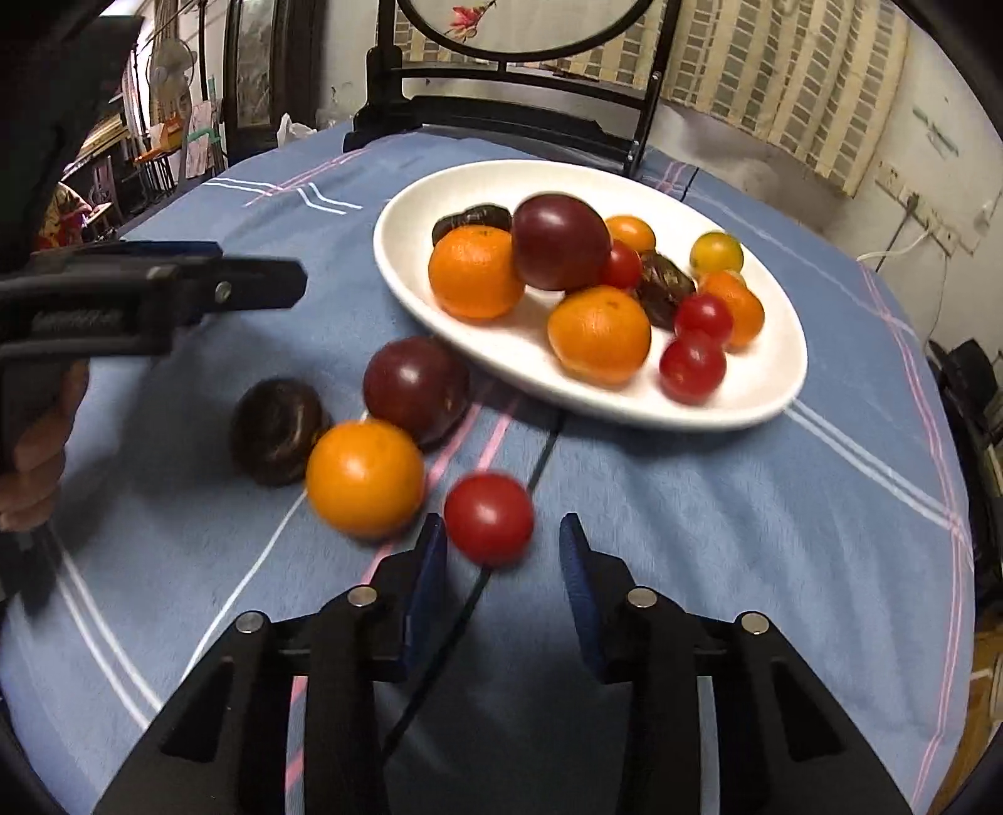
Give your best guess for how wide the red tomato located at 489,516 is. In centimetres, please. 2.7 centimetres.
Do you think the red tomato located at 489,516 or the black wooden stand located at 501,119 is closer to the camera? The red tomato.
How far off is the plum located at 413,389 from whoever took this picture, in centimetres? 11.9 centimetres.
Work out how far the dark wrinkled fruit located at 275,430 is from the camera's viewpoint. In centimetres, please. 11.8 centimetres.
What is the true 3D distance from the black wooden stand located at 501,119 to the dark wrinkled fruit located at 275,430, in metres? 0.425 metres.
